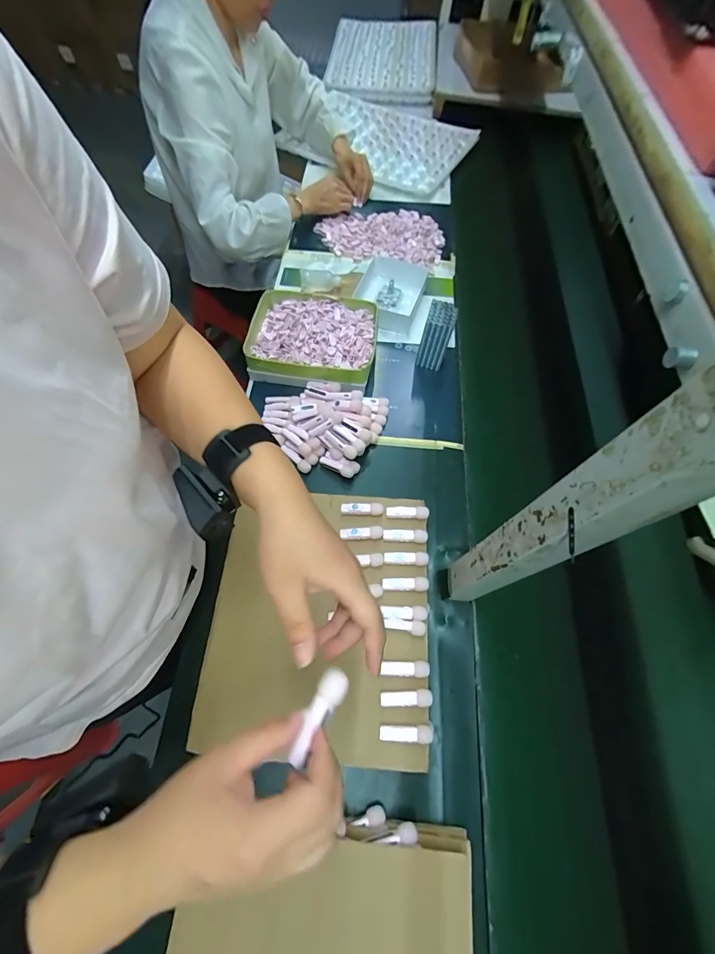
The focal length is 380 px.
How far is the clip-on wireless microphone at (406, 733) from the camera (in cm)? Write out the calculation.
Edges: (378, 735), (433, 735)
Actual size parallel to the image plane ≈ 6.6 cm
Size in pixels = 433 - 378 = 55 px
Depth = focal length * actual size / size in pixels = 380 * 6.6 / 55 = 45.6 cm
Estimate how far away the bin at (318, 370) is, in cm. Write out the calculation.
Edges: (244, 341), (376, 341)
Actual size parallel to the image plane ≈ 25.4 cm
Size in pixels = 376 - 244 = 132 px
Depth = focal length * actual size / size in pixels = 380 * 25.4 / 132 = 73.1 cm
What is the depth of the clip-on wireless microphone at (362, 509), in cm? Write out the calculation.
Edges: (340, 509), (383, 509)
Actual size parallel to the image plane ≈ 6.6 cm
Size in pixels = 383 - 340 = 43 px
Depth = focal length * actual size / size in pixels = 380 * 6.6 / 43 = 58.3 cm
